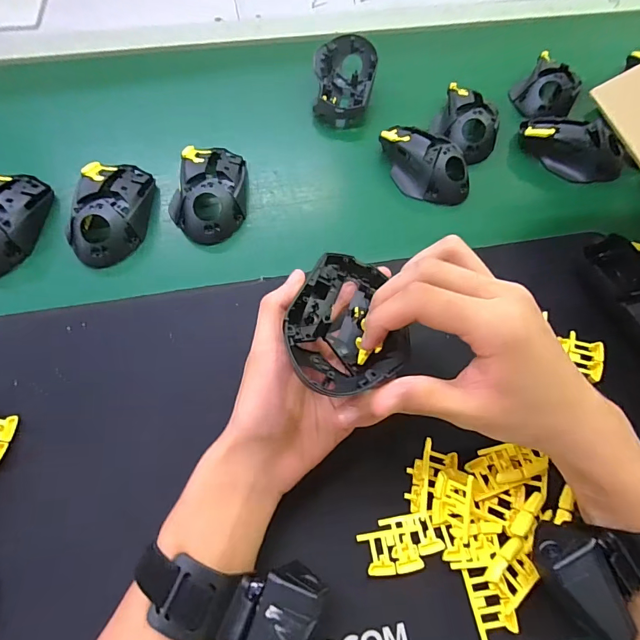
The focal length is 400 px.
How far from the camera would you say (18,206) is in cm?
37.5

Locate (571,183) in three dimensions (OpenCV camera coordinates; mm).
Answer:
(278, -151, 448)

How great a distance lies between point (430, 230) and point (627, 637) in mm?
339

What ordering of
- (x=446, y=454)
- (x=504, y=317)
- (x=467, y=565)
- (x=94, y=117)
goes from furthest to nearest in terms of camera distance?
1. (x=94, y=117)
2. (x=446, y=454)
3. (x=467, y=565)
4. (x=504, y=317)

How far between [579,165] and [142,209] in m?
0.47

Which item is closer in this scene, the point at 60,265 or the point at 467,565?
the point at 467,565

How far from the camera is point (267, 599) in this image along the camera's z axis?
8.78 inches

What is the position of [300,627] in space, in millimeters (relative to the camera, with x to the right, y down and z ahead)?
(-10, 166, 219)

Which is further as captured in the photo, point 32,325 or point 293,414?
point 32,325

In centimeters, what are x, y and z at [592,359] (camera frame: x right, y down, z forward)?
(22.8, 3.3, 33.8)

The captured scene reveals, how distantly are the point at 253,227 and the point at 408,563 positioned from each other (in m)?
0.32

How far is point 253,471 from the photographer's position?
0.24 metres

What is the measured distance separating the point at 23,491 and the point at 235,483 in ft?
0.56

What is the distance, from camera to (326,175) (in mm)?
441

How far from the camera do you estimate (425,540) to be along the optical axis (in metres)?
0.28

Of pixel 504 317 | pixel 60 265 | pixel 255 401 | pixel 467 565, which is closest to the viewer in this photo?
pixel 504 317

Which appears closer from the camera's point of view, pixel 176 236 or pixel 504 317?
pixel 504 317

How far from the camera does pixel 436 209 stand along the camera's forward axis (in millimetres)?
427

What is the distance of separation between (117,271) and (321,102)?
294 millimetres

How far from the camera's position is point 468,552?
0.27 meters

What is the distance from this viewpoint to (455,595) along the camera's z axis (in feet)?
0.88

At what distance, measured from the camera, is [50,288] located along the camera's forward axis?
1.206 ft
